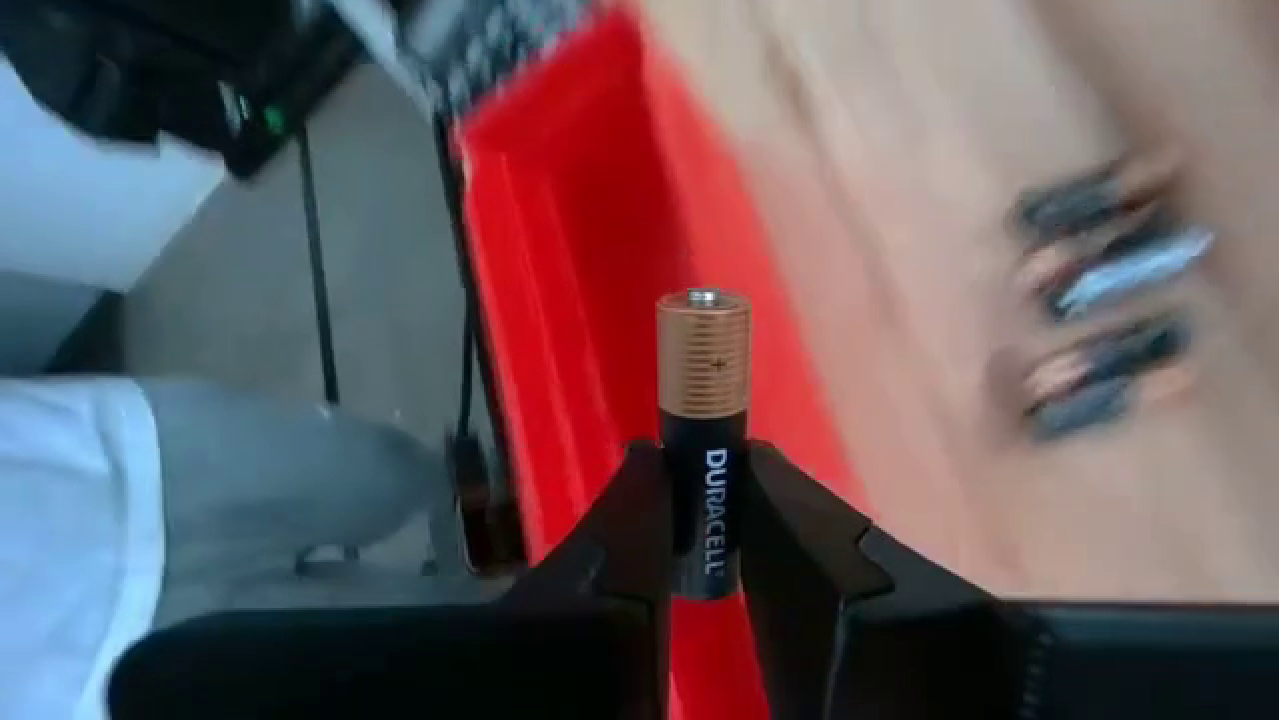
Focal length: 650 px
What depth does the camera see the red tray @ (x=610, y=217) at? Tell me briefly. Maybe 348 millimeters.
What's the actual width across the copper-and-black battery @ (x=704, y=317)? Tell me briefly. 12 millimeters or so.
Check the length of the copper-and-black battery @ (x=704, y=317). Tell me briefly. Somewhere around 47 millimeters.
Estimate the true distance between the copper-and-black battery @ (x=704, y=317) and the red tray @ (x=610, y=217). Tell me briefly. 267 millimeters or so.
Tell me the distance between the camera and the copper-and-black battery @ (x=704, y=317). Tell me briefly. 91 millimeters from the camera.
